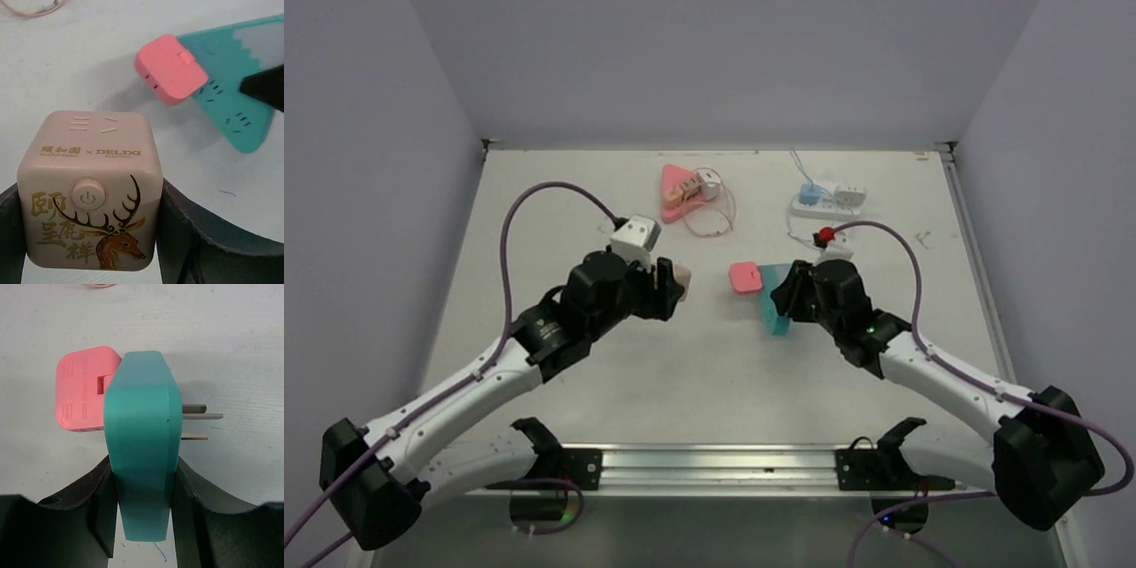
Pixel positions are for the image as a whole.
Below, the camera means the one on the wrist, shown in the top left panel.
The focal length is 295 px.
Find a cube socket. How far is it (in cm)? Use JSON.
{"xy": [89, 174], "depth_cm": 10.7}
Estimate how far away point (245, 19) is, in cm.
45.3
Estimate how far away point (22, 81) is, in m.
0.35
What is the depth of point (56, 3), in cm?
38.3
